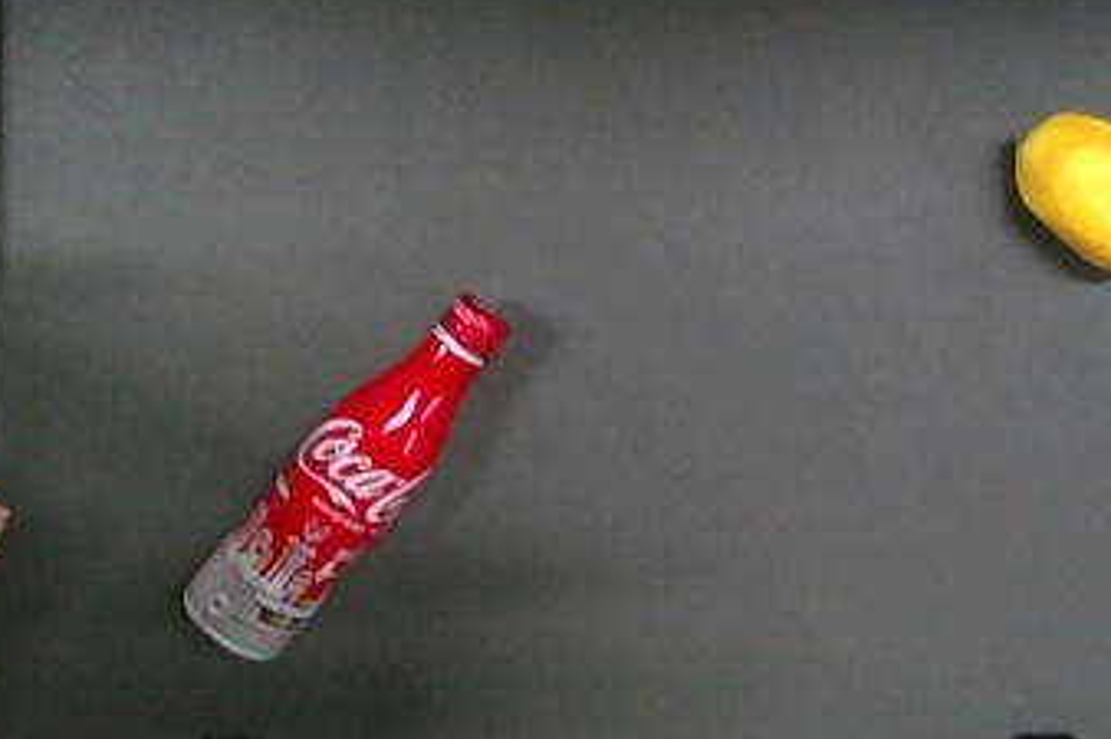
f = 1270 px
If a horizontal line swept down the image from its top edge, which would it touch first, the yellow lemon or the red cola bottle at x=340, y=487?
The yellow lemon
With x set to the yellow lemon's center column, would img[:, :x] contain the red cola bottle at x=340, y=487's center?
Yes
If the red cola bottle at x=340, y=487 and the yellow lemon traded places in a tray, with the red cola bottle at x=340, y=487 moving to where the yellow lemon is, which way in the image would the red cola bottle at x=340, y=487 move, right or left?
Right
